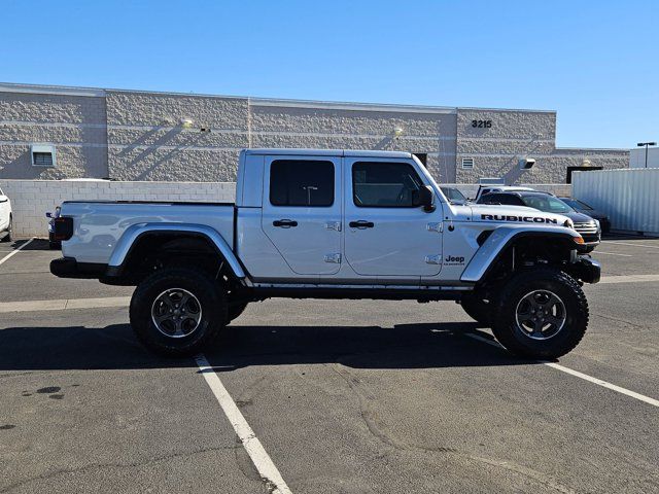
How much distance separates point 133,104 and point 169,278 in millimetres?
24958

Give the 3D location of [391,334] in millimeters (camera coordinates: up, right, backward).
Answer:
(-1083, 766, -6863)

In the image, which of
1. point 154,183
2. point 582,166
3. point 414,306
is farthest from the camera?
point 582,166

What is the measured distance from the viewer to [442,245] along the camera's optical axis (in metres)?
5.81

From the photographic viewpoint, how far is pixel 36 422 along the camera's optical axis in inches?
161

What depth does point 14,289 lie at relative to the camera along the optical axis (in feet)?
31.9

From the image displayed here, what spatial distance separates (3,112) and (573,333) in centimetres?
2831

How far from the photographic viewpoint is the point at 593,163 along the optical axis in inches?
1417

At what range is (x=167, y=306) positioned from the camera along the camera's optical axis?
227 inches

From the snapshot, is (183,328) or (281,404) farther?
(183,328)

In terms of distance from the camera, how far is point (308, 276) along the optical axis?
585 cm

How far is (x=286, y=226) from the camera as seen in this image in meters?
5.75

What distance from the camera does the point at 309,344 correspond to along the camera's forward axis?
6.38 meters

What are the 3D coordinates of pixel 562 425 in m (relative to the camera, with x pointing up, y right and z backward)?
(-1.32, 1.73, -4.14)

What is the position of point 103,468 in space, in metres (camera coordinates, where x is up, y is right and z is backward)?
(-1.35, -1.37, -3.39)

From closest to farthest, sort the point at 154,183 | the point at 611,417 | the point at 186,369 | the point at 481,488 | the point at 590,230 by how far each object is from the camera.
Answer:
the point at 481,488
the point at 611,417
the point at 186,369
the point at 590,230
the point at 154,183

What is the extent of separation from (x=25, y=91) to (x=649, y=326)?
28.1m

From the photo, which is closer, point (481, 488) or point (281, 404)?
point (481, 488)

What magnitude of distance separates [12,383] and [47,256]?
33.9ft

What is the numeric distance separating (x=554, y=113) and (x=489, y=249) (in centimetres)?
3244

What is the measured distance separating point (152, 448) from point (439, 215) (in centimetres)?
356

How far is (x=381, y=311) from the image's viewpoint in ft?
27.2
